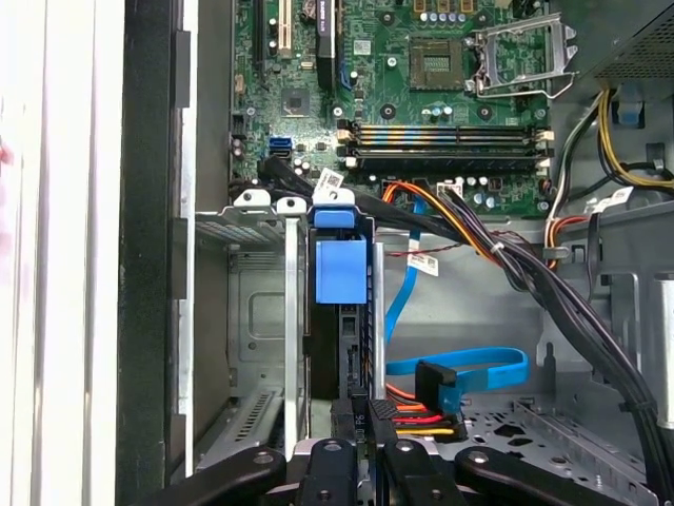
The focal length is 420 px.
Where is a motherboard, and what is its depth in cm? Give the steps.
Position in the image: (356, 89)
Opposite edges: (233, 109), (547, 109)
Apparent size = 547 - 233 = 314 px
True size ≈ 24.5 cm
Depth = focal length × true size / apparent size = 420 × 24.5 / 314 = 32.8 cm
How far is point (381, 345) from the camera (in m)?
0.19
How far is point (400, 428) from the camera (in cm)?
17.0
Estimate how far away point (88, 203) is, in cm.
33.6
